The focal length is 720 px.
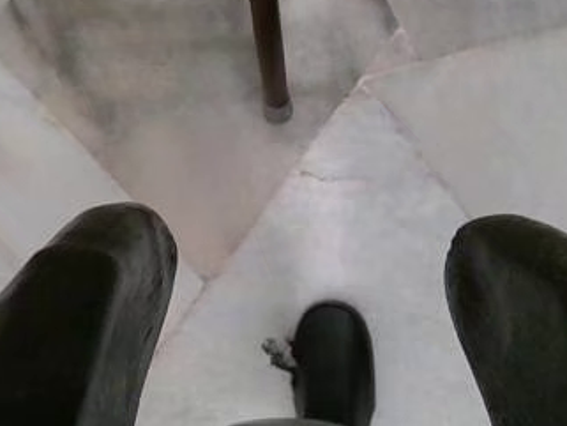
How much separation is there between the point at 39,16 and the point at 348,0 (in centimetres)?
29.0

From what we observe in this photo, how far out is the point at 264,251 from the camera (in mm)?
647

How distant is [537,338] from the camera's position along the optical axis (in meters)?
0.08

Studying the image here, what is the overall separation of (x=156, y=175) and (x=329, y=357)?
226mm

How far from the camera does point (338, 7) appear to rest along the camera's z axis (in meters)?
0.65

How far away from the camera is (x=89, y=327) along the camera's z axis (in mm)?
66

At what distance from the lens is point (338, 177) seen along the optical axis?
649 millimetres

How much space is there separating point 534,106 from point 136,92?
366 mm

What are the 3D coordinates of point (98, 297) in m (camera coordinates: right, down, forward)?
(-0.019, 0.008, 0.070)

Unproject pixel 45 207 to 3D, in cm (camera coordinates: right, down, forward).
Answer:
(-22.3, -0.5, 64.8)

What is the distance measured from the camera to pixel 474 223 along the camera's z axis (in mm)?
103

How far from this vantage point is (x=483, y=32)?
651 mm

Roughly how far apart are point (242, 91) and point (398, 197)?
17.3 cm

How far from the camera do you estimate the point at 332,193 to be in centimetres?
64.9

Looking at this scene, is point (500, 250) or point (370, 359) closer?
point (500, 250)

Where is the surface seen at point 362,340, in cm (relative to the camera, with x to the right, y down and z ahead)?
(7.0, 11.3, 63.5)

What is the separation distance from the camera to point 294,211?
2.127ft

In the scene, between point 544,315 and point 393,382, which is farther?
point 393,382

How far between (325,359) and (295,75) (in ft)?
0.85

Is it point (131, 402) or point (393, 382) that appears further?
point (393, 382)

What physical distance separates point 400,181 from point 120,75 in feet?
0.91
